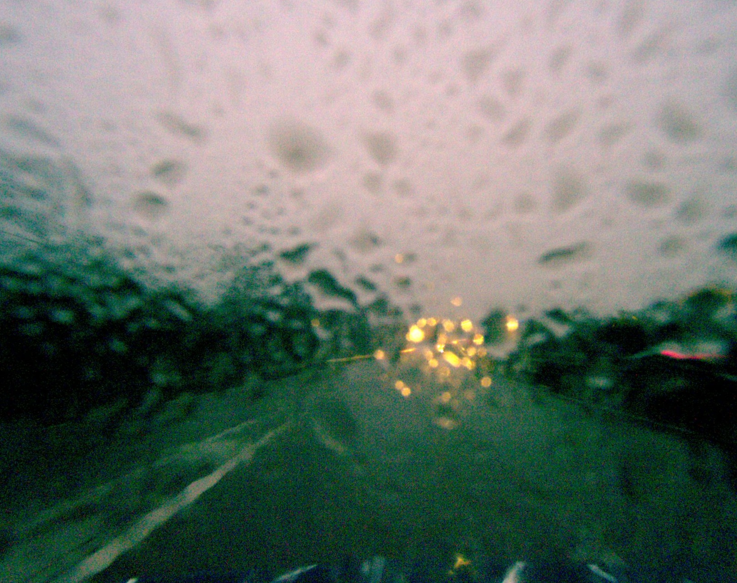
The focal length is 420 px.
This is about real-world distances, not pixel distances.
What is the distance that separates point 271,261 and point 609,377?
172ft

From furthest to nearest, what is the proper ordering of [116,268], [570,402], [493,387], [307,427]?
[116,268]
[493,387]
[570,402]
[307,427]

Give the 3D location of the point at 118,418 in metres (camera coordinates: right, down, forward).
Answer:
(-6.86, 3.49, 11.23)

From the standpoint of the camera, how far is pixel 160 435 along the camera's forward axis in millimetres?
8456

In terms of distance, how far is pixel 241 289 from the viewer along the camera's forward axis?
59.3 metres

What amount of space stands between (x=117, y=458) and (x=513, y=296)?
6.81 m

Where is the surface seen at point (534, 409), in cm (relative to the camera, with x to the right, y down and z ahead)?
(430, 304, 1026)

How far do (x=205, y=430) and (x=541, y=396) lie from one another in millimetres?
10079

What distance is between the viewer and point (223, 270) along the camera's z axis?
5889cm

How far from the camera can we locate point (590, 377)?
40.9ft

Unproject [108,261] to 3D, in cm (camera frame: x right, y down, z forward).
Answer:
(-1049, -111, 1754)

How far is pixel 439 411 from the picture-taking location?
34.5 ft

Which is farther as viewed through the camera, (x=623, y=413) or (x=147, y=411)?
(x=147, y=411)

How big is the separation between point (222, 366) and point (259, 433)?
65.4ft

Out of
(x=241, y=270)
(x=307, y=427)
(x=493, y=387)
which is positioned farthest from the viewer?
(x=241, y=270)

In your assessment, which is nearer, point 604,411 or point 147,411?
point 604,411

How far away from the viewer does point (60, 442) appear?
326 inches

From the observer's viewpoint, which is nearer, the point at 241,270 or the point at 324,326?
the point at 324,326

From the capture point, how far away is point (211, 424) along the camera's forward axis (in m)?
9.61

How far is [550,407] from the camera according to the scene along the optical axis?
10.7 metres

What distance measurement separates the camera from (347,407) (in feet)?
37.8

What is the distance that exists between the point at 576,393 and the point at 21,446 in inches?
560

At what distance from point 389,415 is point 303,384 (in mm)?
11413
